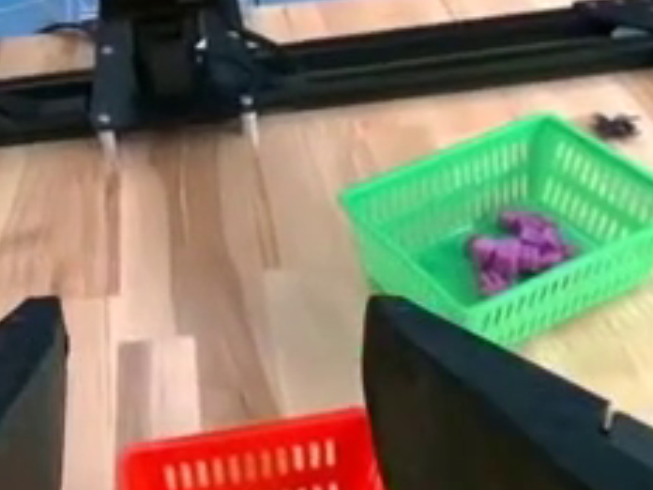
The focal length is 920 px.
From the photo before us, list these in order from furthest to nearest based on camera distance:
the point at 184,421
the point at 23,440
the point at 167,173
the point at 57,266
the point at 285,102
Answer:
the point at 285,102 > the point at 167,173 > the point at 57,266 > the point at 184,421 > the point at 23,440

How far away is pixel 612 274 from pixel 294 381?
0.580 feet

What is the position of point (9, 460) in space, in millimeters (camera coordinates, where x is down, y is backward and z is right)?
(18, -74, -26)

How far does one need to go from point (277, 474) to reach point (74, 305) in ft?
0.630

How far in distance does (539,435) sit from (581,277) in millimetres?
443

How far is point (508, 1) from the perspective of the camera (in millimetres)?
808

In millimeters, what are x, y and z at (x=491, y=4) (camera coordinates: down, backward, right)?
(-206, -805, 136)

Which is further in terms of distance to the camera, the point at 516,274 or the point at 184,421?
the point at 516,274

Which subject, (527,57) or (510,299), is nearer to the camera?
(510,299)

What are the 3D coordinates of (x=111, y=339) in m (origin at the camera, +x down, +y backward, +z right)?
(0.055, -0.518, -0.124)

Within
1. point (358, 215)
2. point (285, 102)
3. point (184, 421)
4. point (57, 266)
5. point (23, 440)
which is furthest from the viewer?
point (285, 102)

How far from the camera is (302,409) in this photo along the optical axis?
18.96 inches

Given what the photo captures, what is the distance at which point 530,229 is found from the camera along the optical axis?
1.851 ft

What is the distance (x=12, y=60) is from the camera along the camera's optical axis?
0.772 metres

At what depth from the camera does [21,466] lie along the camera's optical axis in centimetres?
7.8

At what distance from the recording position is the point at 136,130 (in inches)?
26.80

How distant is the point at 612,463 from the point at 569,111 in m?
0.645

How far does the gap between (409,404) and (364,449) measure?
32.6 centimetres

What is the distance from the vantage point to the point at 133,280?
0.558 m

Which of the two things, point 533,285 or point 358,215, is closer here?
point 533,285

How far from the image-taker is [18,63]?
0.766 meters

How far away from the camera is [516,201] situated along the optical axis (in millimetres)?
600

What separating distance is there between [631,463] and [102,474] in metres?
0.411
